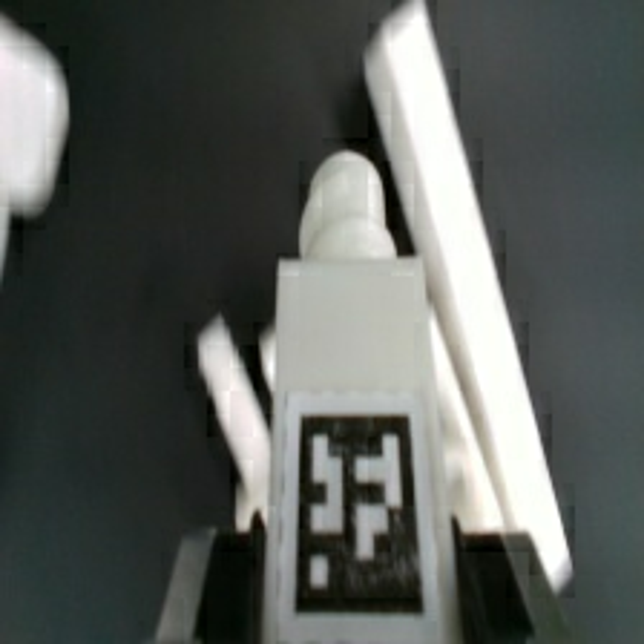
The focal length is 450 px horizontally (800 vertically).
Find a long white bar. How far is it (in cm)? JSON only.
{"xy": [452, 288], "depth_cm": 19.7}
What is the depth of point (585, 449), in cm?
24.6
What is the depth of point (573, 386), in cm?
24.4
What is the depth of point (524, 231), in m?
0.24
